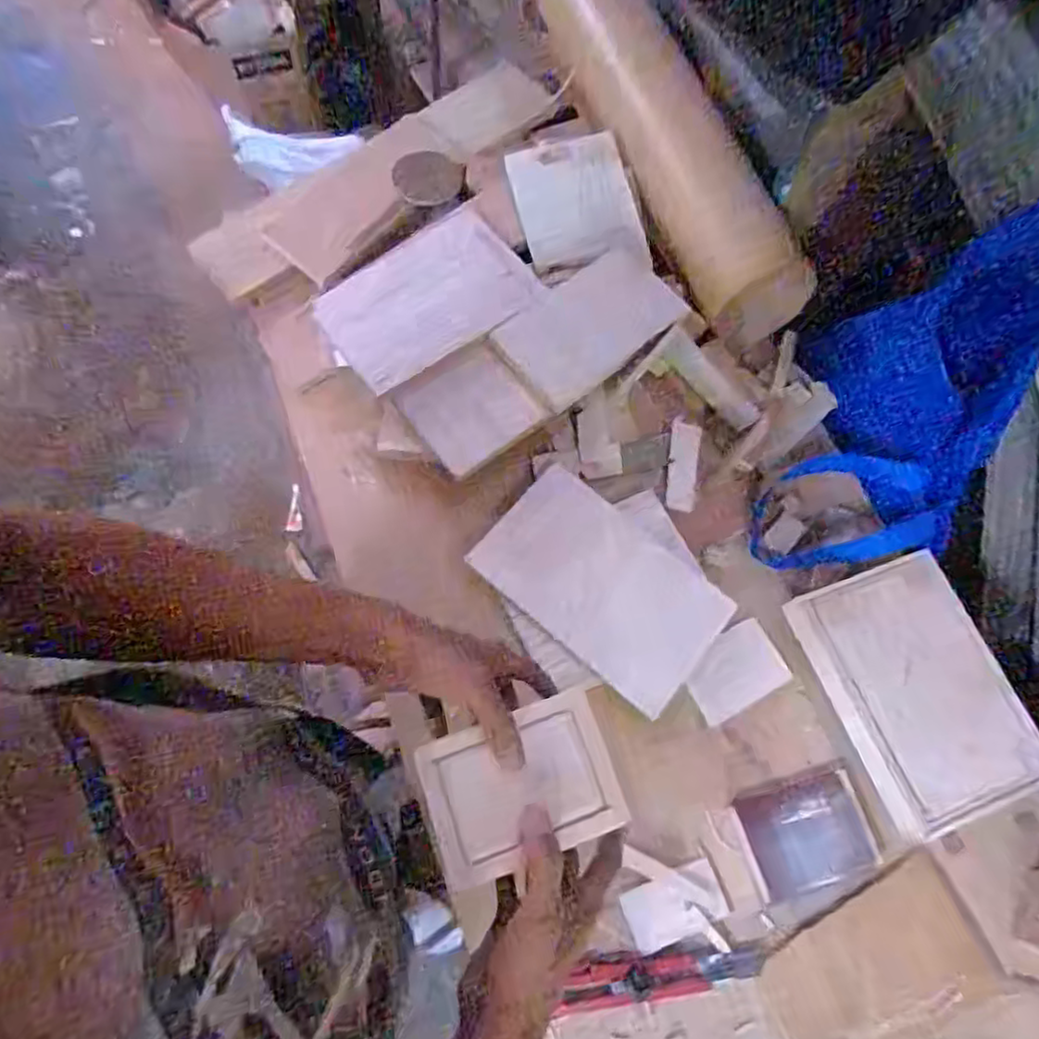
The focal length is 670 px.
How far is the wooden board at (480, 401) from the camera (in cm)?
66.6
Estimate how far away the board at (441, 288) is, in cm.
68.2
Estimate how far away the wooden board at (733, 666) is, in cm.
62.4
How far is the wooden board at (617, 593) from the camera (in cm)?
63.8
